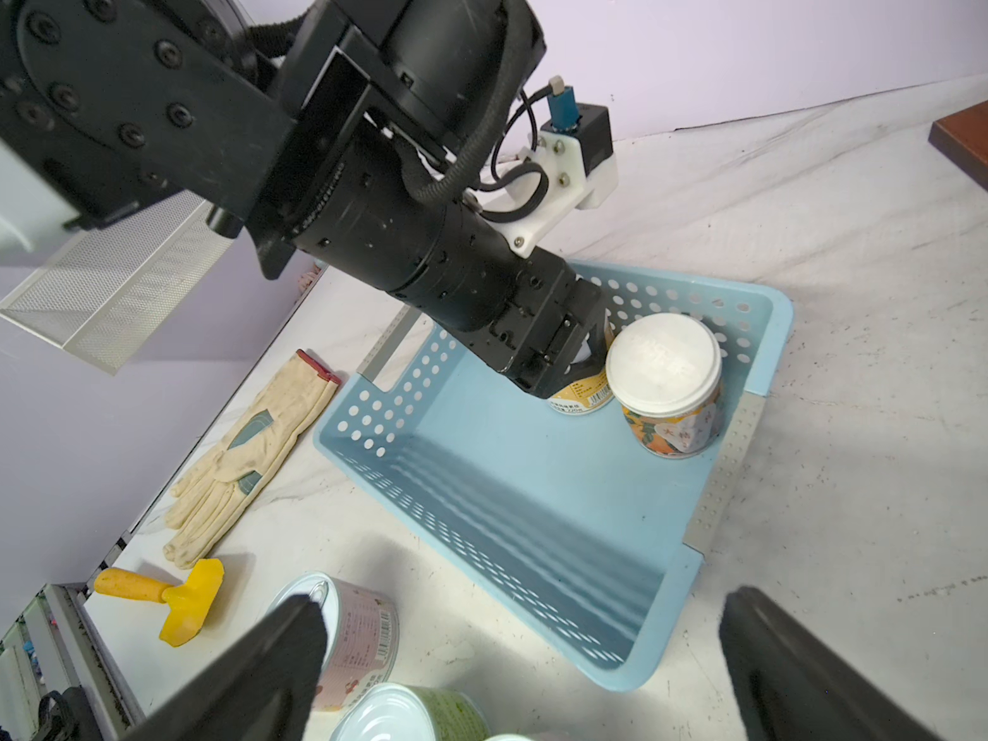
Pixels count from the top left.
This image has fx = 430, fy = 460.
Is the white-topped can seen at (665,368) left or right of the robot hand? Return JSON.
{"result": "right"}
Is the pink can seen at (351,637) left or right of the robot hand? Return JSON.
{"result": "left"}
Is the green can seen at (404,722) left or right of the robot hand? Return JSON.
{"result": "left"}
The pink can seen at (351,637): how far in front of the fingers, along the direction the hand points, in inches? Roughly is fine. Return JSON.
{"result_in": 5}
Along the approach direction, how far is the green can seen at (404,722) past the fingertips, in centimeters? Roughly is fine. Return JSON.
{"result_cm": 6}
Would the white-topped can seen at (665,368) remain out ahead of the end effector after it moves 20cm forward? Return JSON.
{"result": false}
